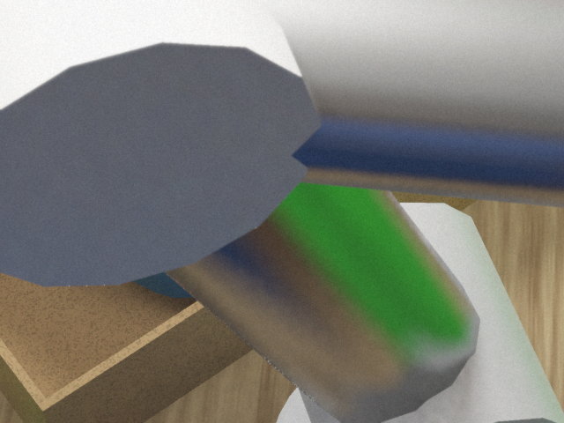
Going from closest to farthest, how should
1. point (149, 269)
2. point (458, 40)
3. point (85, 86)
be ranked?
point (85, 86)
point (458, 40)
point (149, 269)

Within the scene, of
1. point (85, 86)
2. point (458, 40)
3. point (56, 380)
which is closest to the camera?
point (85, 86)

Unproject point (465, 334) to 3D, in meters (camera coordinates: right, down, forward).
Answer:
(0.077, 0.052, 0.663)

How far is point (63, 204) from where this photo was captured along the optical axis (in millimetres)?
439

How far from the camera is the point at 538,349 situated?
2.865 ft

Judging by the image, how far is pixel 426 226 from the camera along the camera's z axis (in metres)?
0.712

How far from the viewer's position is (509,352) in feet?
2.236

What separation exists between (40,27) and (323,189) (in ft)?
0.501

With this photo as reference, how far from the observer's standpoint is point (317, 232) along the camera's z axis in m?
0.535

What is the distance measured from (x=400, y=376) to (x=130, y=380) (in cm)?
21.8

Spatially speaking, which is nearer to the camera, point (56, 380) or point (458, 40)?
point (458, 40)

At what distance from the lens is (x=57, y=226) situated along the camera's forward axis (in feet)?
1.465

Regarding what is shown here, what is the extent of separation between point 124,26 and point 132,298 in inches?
19.88

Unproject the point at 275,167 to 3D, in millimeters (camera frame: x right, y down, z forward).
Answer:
(-2, -13, 457)

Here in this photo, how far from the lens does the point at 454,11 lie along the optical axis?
1.460 feet

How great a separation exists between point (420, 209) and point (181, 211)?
27.4cm

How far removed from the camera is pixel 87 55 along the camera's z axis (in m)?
0.395

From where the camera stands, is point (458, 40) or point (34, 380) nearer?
point (458, 40)

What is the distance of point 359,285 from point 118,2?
0.197 meters

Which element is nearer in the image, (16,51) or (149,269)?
(16,51)

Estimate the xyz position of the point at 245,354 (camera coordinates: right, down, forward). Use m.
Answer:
(-0.020, 0.079, 0.875)

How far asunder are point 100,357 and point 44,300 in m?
0.051

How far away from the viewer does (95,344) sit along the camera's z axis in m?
0.878
